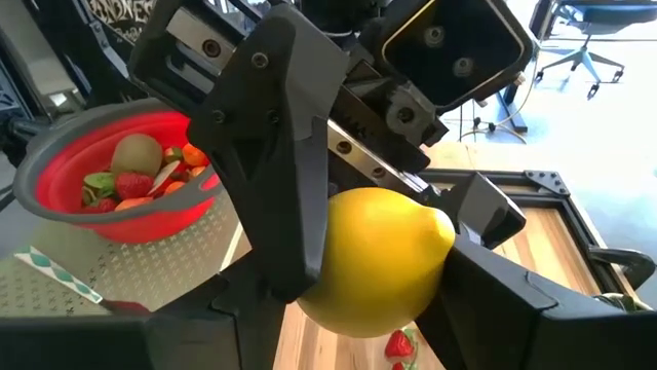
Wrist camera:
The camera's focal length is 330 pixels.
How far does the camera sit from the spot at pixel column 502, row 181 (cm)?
61.4
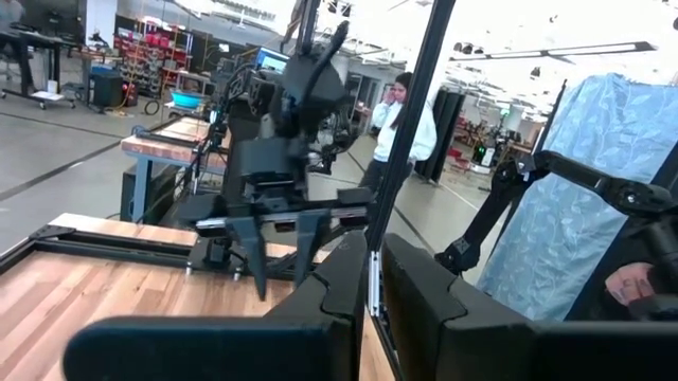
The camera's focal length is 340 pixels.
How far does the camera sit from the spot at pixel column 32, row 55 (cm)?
446.8
